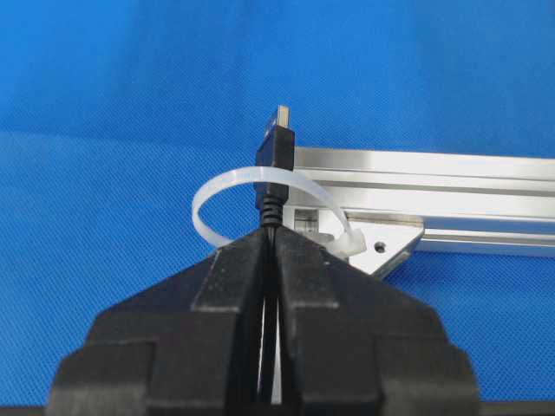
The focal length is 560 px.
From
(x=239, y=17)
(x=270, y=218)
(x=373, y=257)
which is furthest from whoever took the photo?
(x=239, y=17)

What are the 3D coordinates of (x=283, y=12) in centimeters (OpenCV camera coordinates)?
(0.5, -11.3, 31.2)

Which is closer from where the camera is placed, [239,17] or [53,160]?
[53,160]

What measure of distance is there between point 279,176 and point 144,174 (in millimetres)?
106

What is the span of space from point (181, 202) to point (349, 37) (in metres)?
0.133

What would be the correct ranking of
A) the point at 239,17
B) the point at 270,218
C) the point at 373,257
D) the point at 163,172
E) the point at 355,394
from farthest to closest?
1. the point at 239,17
2. the point at 163,172
3. the point at 373,257
4. the point at 270,218
5. the point at 355,394

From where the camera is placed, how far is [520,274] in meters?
0.225

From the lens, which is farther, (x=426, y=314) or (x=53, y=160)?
(x=53, y=160)

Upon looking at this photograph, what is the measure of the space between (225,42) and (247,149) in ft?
0.243

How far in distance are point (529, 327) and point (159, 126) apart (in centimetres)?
18.2

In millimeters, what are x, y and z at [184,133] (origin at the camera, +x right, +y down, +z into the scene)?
(-42, -39, 265)

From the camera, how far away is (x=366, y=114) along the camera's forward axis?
271 mm

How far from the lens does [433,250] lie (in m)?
0.226

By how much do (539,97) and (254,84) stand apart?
0.141 metres

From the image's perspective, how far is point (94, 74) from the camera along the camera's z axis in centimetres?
28.7

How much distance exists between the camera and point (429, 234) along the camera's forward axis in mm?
215

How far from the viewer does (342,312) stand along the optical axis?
8.3 cm

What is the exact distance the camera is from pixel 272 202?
0.163 m

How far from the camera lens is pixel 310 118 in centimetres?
27.0

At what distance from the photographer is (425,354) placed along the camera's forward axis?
0.241 ft

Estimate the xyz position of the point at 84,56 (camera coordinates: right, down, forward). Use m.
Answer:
(-0.099, -0.083, 0.294)

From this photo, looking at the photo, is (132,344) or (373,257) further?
(373,257)
